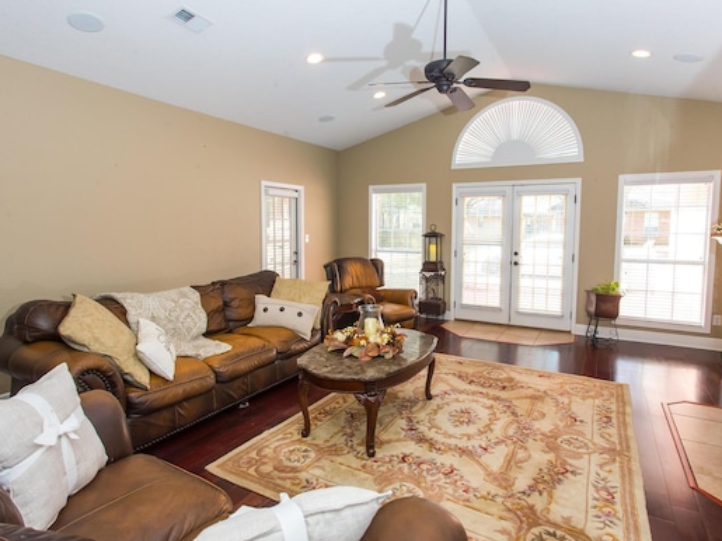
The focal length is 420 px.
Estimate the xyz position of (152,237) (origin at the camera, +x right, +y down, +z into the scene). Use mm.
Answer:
(-2106, -337, 4369)

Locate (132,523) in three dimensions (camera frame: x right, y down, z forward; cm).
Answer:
(-79, 87, 152)

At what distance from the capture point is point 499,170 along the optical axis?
5991 mm

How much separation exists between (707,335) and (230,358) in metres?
5.37

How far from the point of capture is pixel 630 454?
2.74 metres

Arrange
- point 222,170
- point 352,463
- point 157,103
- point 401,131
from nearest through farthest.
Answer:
point 352,463 < point 157,103 < point 222,170 < point 401,131

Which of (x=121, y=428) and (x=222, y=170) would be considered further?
(x=222, y=170)

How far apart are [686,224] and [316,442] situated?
494cm

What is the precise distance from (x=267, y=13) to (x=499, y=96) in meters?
3.72

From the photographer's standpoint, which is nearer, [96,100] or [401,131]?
[96,100]

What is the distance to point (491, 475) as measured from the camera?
256 centimetres

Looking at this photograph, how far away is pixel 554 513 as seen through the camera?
2.22m

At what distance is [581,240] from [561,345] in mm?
1443

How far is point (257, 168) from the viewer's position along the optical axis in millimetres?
5622

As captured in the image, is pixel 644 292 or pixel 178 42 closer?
pixel 178 42

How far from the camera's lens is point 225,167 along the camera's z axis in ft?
16.9

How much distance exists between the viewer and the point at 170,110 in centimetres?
446

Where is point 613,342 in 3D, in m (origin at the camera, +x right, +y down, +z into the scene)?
(3.18, 0.91, 5.25)

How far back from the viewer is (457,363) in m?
4.51

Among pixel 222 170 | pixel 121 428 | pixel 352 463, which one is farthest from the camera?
pixel 222 170

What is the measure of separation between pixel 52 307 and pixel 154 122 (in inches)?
84.6

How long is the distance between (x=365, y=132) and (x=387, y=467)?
520cm

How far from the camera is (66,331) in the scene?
2.85 meters
